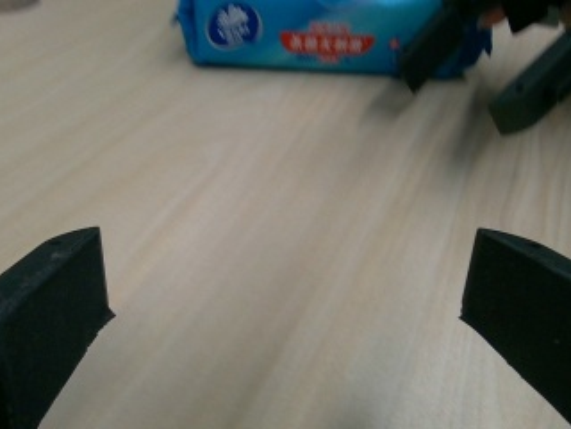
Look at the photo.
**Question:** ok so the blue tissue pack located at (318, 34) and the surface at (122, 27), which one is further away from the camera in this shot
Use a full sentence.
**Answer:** For the blue tissue pack located at (318, 34) versus the surface at (122, 27), the deeper object is the surface at (122, 27).

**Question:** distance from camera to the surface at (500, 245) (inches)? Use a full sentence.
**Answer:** Seen from the camera, the surface at (500, 245) lies at a depth of 3.5 inches.

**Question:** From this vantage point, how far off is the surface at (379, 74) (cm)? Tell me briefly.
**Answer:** The depth of the surface at (379, 74) is 28.1 centimeters.

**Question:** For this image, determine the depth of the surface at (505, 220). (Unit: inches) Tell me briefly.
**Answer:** The depth of the surface at (505, 220) is 7.7 inches.

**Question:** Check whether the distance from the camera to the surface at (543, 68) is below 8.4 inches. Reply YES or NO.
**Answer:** YES

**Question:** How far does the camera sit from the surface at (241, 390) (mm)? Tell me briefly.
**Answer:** The depth of the surface at (241, 390) is 133 millimeters.

